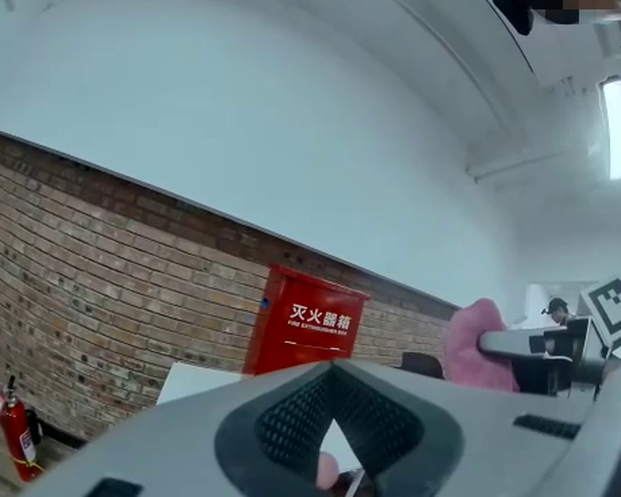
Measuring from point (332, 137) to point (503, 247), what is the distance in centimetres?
264.9

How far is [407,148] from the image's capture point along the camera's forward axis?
129.4 cm

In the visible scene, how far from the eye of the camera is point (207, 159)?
2.595 ft

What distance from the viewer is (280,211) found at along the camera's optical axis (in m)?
0.902

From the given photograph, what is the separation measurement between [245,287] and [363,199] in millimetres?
763

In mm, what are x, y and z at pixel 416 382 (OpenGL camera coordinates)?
(43, -57, -69)

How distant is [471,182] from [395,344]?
1.801m

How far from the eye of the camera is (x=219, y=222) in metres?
0.936

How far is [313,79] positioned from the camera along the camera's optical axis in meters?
1.030

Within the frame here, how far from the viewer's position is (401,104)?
52.46 inches

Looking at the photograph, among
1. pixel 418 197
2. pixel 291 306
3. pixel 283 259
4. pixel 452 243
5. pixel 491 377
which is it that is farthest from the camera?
pixel 452 243

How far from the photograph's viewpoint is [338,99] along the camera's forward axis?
108.7 cm

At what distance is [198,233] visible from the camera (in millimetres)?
893

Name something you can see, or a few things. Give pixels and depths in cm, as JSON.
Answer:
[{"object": "box", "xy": [301, 333], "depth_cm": 62.1}]

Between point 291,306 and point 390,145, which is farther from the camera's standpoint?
point 390,145

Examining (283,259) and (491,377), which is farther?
(283,259)

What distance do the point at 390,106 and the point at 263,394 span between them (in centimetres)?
174.1

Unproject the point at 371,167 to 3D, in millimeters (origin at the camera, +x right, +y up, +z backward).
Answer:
(350, 483, -1129)
